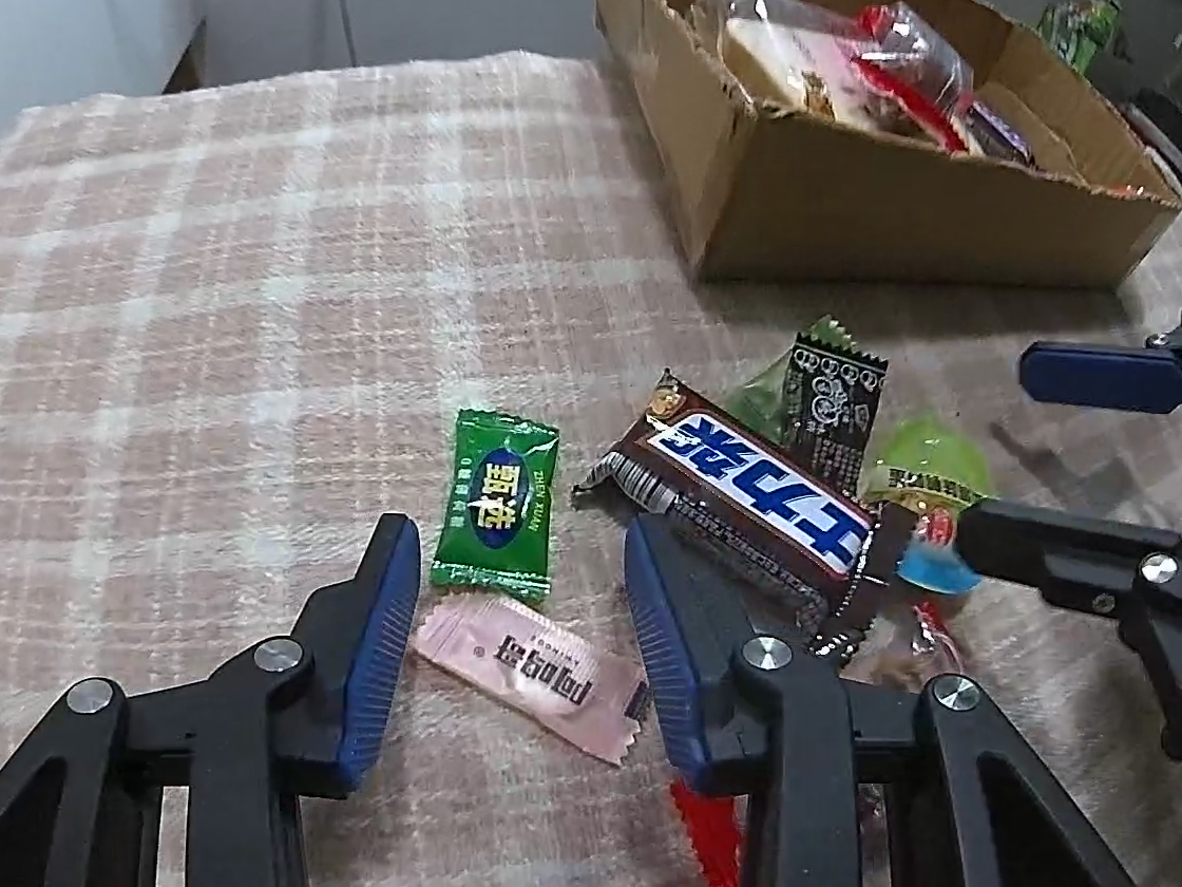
Operator: Which way would you flick the pink sachet near <535, 668>, left or right from the camera's view, to shrink its gap to the green jelly cup?
A: left
B: right
Robot: B
Operator: After rotating the picture a whole turn, is the black-and-green packet near <827, 400> on the right or left of the green candy near <499, 507>?
A: right
B: left
Robot: A
Operator: Should I advise someone starting from the pink sachet near <535, 668> to search to the right in the image for the green jelly cup?
A: no
B: yes
Robot: B
Operator: In a Cartesian frame with y pointing up over the image, would subtracting the y of the pink sachet near <535, 668> from the y of the green candy near <499, 507> give a positive or negative number?
A: negative
B: positive
Robot: B
